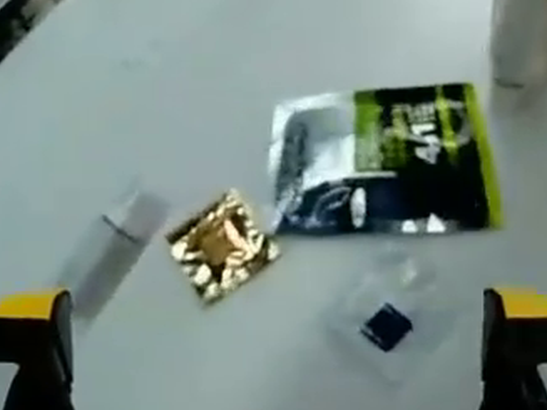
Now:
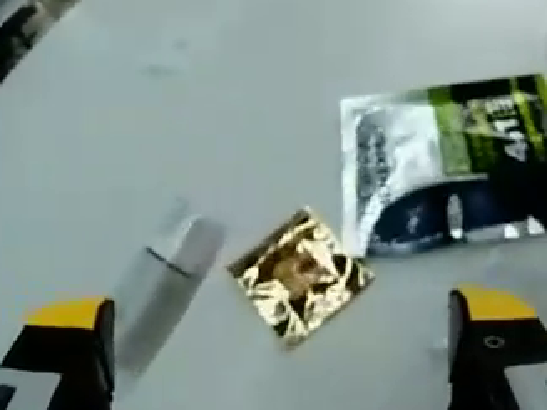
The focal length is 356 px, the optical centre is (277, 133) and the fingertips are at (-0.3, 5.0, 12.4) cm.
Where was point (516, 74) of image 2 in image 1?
[444, 82]
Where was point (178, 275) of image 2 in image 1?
[125, 239]
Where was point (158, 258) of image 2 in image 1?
[110, 224]
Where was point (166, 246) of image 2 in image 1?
[117, 214]
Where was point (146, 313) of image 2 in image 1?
[97, 269]
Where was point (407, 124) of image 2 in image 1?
[329, 124]
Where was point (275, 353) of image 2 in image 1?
[196, 309]
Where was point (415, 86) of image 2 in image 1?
[348, 89]
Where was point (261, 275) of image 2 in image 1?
[191, 244]
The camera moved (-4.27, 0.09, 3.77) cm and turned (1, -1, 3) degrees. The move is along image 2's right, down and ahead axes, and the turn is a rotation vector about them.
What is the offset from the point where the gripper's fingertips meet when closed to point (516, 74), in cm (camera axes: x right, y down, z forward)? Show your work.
Match in image 1: (444, 82)
Lens distortion: too large to triangulate
Depth ≈ 22.1 cm
Right of the camera ≈ 18.0 cm
Down from the camera ≈ -4.4 cm
Offset = (right, down, depth) − fingertips = (18.0, -4.4, 22.1) − (-0.3, 5.0, 12.4) = (18.3, -9.4, 9.7) cm
Between the fingers? no
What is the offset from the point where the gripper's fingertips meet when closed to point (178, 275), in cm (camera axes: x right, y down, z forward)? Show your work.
Match in image 1: (125, 239)
Lens distortion: too large to triangulate
Depth ≈ 20.0 cm
Right of the camera ≈ -6.1 cm
Down from the camera ≈ 8.7 cm
Offset = (right, down, depth) − fingertips = (-6.1, 8.7, 20.0) − (-0.3, 5.0, 12.4) = (-5.8, 3.7, 7.6) cm
Between the fingers? no
